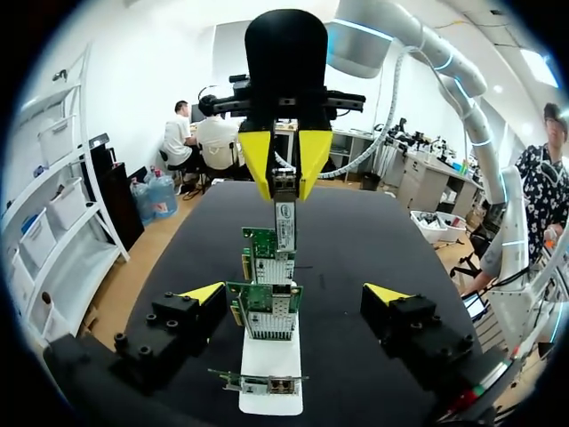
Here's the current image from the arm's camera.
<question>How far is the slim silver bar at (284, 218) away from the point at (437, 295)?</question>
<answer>The actual distance between the slim silver bar at (284, 218) and the point at (437, 295) is close to 39.5 centimeters.</answer>
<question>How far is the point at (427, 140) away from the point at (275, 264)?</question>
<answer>The actual distance between the point at (427, 140) and the point at (275, 264) is close to 228.3 centimeters.</answer>
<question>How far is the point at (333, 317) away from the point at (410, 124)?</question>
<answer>The actual distance between the point at (333, 317) and the point at (410, 124) is close to 323.4 centimeters.</answer>
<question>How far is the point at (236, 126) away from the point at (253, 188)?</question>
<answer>The actual distance between the point at (236, 126) and the point at (253, 188) is close to 148.3 centimeters.</answer>
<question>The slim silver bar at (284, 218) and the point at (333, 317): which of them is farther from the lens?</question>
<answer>Between the point at (333, 317) and the slim silver bar at (284, 218), the one that lies farther from the camera is the point at (333, 317).</answer>
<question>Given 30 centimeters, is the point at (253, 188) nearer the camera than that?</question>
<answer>No</answer>
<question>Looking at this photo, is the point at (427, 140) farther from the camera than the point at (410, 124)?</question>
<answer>No</answer>
